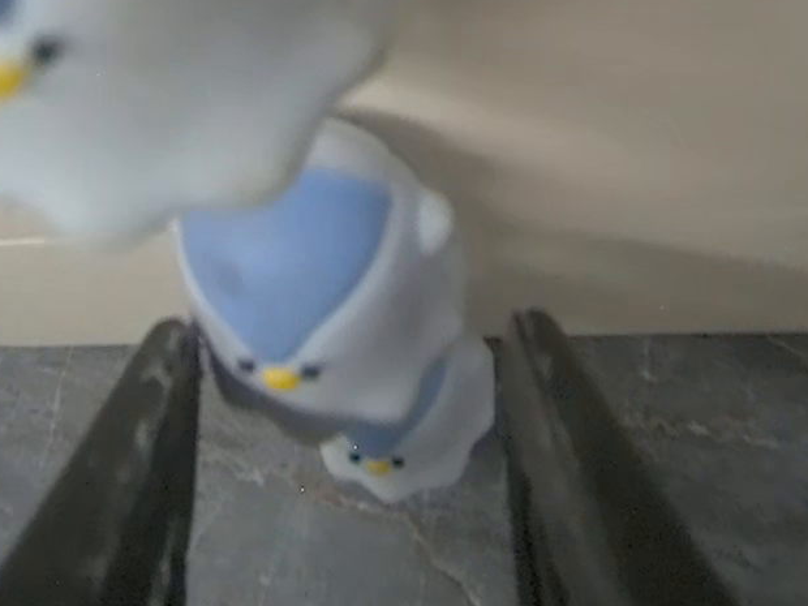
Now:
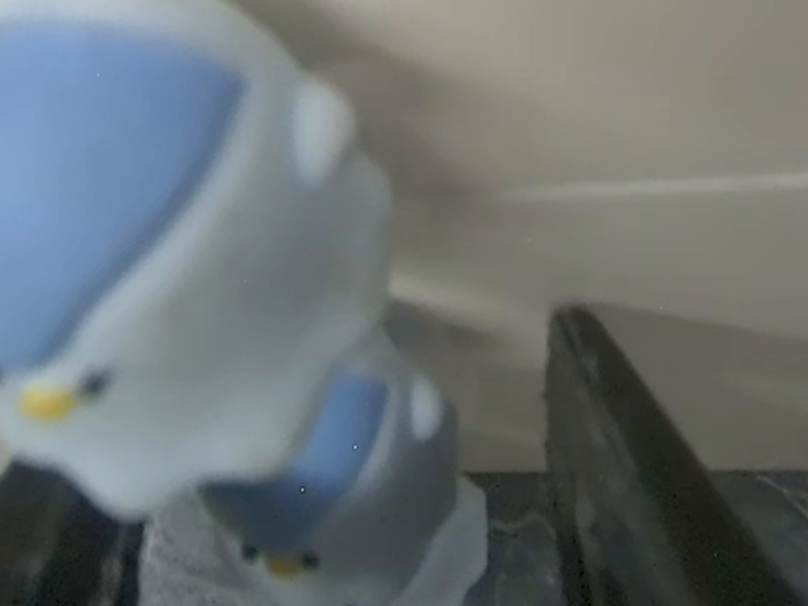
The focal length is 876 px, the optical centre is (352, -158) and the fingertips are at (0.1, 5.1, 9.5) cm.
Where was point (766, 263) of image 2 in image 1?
[794, 71]
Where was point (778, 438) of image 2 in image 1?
[790, 302]
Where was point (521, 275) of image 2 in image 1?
[536, 84]
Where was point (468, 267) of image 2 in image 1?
[481, 74]
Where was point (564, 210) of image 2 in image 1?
out of view
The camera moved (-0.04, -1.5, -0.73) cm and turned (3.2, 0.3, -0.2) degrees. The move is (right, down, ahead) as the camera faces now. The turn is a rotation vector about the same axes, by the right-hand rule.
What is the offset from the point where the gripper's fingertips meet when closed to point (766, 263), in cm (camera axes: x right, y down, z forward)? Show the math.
Match in image 1: (794, 71)
Lens distortion: small, but non-square pixels can throw off triangulation
Estimated depth: about 8.2 cm
Right of the camera: about 3.9 cm
Down from the camera: about 3.7 cm
From the fingertips = (right, down, depth) - fingertips = (3.9, 3.7, 8.2) - (0.1, 5.1, 9.5) = (3.8, -1.4, -1.3) cm
If I closed now, would that point be between the fingertips? no
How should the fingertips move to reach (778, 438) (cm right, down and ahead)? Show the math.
Match in image 1: (790, 302)
Lens distortion: small, but non-square pixels can throw off triangulation
Estimated depth: about 12.7 cm
Right of the camera: about 6.2 cm
Down from the camera: about 8.1 cm
From the fingertips = (right, down, depth) - fingertips = (6.2, 8.1, 12.7) - (0.1, 5.1, 9.5) = (6.1, 3.0, 3.2) cm
If I closed now, would that point be between the fingertips? no
